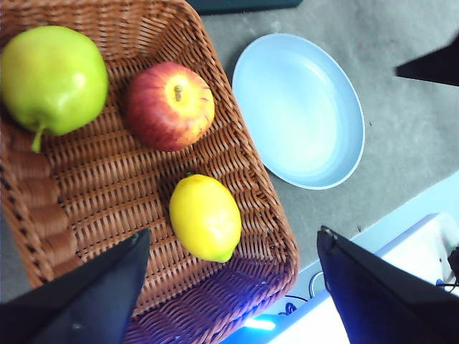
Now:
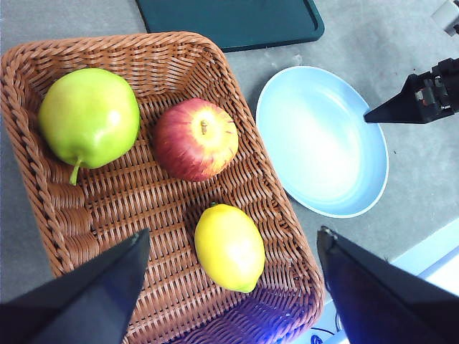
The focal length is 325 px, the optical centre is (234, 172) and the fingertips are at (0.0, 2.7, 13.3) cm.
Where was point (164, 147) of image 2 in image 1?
[135, 113]
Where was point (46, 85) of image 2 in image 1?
[3, 43]
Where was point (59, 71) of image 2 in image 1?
[17, 28]
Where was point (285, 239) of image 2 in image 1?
[262, 209]
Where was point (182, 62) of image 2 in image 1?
[154, 23]
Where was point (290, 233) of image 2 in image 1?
[267, 203]
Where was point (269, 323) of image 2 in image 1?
[245, 291]
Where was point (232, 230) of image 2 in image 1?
[208, 200]
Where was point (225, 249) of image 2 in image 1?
[201, 219]
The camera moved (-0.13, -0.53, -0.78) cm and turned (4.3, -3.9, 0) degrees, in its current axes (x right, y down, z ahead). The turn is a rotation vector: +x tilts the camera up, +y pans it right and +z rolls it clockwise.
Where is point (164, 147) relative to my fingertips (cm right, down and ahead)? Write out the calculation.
Match in image 1: (135, 113)
Lens distortion: small
Without the rotation = (135, 113) rotated by (-4.3, 3.9, 0) degrees = (160, 139)
Parallax in y = 139 - 147 = -8 px, too small to triangulate
Estimated depth ≈ 27.0 cm
Right of the camera = (x - centre x) * depth / focal length = (164 - 234) * 27.0 / 325 = -5.8 cm
Down from the camera = (y - centre y) * depth / focal length = (147 - 172) * 27.0 / 325 = -2.1 cm
Offset = (right, down, depth) - fingertips = (-5.8, -2.1, 27.0) - (0.0, 2.7, 13.3) = (-5.8, -4.8, 13.7) cm
If I closed now, would that point be between the fingertips? no
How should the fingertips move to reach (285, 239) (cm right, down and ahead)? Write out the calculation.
Match in image 1: (262, 209)
Lens distortion: small
Without the rotation = (262, 209) rotated by (-4.3, 3.9, 0) degrees = (285, 234)
Parallax in y = 234 - 239 = -5 px, too small to triangulate
Estimated depth ≈ 30.5 cm
Right of the camera = (x - centre x) * depth / focal length = (285 - 234) * 30.5 / 325 = 4.8 cm
Down from the camera = (y - centre y) * depth / focal length = (239 - 172) * 30.5 / 325 = 6.3 cm
Offset = (right, down, depth) - fingertips = (4.8, 6.3, 30.5) - (0.0, 2.7, 13.3) = (4.8, 3.6, 17.2) cm
If I closed now, would that point be between the fingertips? no
